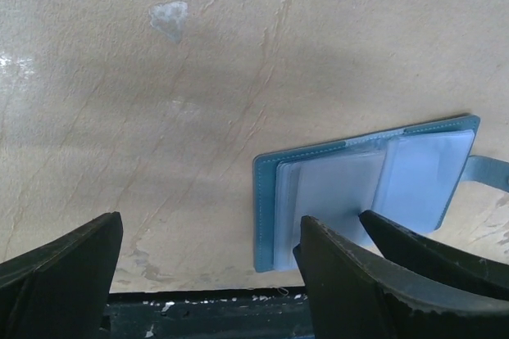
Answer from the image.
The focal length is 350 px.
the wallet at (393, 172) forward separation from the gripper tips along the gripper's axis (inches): 2.8
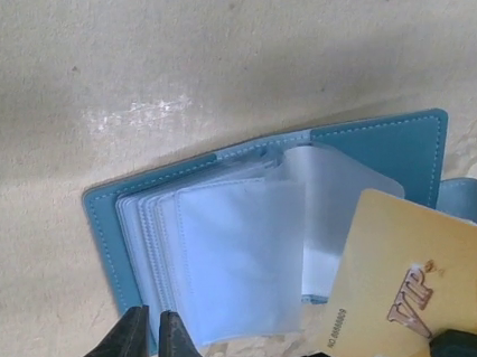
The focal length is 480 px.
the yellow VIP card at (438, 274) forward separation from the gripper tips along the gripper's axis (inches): 0.5
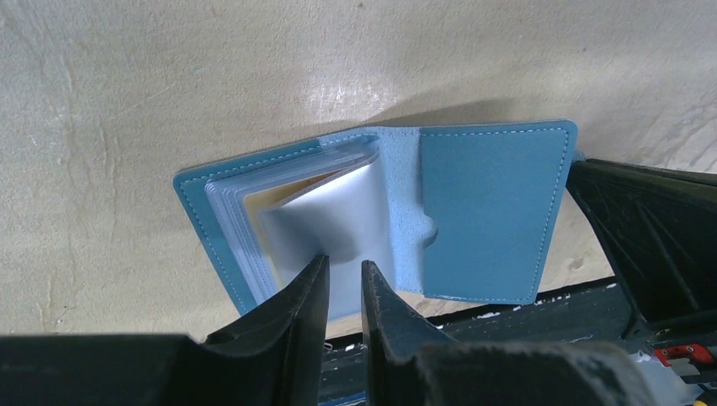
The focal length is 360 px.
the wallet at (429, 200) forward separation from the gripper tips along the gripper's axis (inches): 1.1
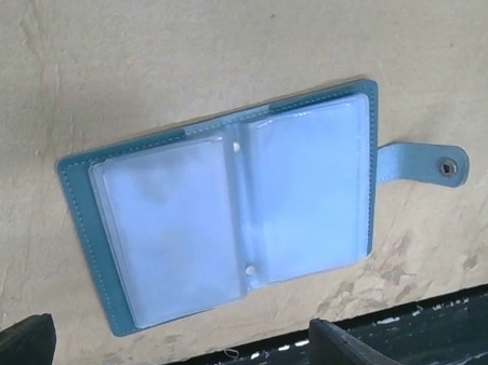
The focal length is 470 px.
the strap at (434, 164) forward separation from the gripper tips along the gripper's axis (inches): 4.4
